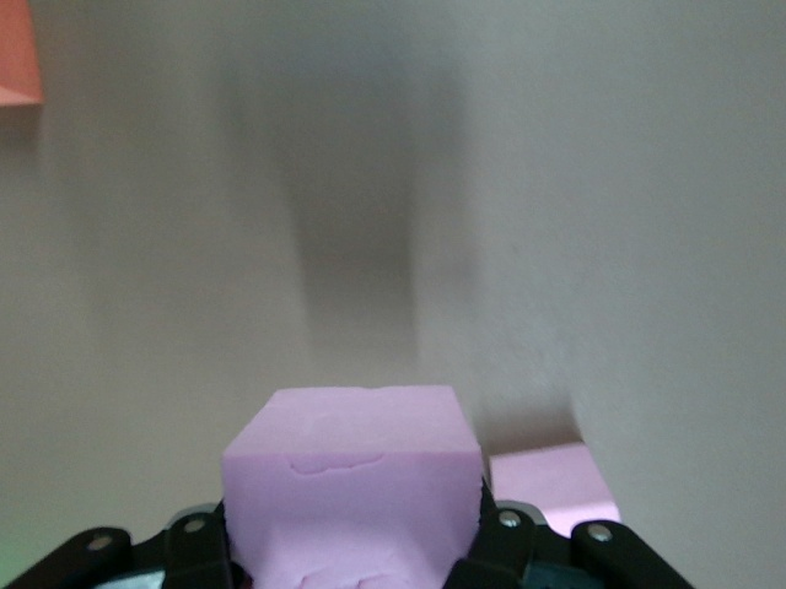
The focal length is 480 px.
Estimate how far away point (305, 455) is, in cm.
10.8
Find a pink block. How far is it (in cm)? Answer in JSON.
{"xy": [353, 484], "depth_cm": 10.8}
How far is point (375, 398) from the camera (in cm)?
14.8
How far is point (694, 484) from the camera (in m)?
0.286
